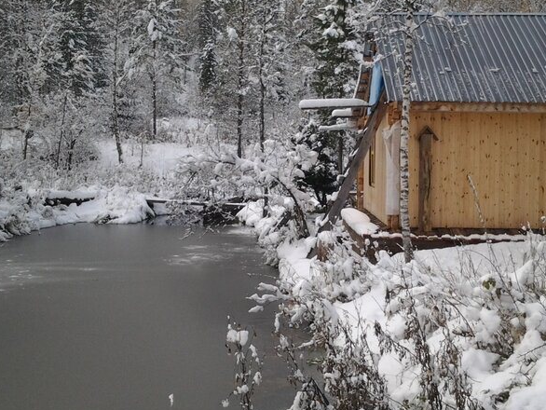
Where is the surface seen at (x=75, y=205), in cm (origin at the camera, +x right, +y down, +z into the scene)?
(-795, 0, 2245)

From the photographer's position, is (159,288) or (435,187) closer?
(435,187)

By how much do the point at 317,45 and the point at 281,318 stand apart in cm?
1222

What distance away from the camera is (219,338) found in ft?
26.7

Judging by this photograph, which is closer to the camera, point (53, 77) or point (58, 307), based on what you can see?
point (58, 307)

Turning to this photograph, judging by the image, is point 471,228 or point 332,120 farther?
point 332,120

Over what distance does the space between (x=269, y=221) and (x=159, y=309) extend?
709cm

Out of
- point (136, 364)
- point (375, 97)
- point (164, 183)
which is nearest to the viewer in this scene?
point (136, 364)

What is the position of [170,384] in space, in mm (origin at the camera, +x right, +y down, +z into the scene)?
(-1204, 2108, 6527)

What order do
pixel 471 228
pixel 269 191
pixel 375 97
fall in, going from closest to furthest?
pixel 471 228
pixel 375 97
pixel 269 191

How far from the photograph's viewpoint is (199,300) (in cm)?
1019

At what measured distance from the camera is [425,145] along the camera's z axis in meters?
9.13

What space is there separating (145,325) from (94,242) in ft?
29.3

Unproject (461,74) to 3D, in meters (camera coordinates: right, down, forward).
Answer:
(3.33, -2.31, 9.29)

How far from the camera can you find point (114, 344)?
8043mm

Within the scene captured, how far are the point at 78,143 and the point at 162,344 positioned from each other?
68.6 ft

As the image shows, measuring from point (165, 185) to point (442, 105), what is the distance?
17.9 meters

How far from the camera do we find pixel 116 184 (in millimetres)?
23939

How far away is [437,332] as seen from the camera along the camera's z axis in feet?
15.8

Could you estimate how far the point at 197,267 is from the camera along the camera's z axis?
13050 mm

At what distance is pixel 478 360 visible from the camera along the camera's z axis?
397cm

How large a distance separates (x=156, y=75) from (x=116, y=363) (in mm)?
24979

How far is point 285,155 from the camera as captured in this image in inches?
504
